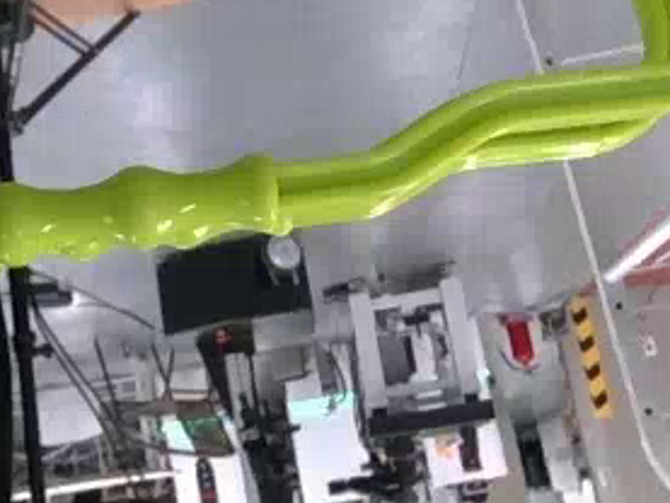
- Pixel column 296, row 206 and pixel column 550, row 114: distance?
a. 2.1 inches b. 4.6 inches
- a.
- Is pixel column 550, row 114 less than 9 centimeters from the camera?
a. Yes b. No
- b.
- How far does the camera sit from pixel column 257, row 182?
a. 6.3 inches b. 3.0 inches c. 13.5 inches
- a.
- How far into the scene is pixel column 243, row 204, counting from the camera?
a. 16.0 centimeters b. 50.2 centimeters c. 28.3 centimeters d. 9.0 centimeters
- a.
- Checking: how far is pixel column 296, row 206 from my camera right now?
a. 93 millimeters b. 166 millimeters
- b.
